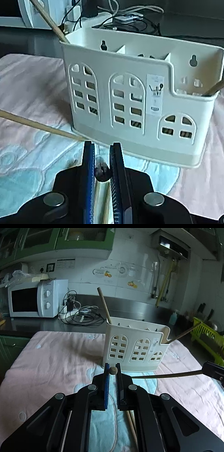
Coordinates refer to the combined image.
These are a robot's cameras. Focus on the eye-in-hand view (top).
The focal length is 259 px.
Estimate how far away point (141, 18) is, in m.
0.87
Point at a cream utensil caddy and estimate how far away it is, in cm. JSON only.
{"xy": [132, 94], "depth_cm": 29.1}
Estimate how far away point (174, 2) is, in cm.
92.4
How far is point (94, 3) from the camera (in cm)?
82.5
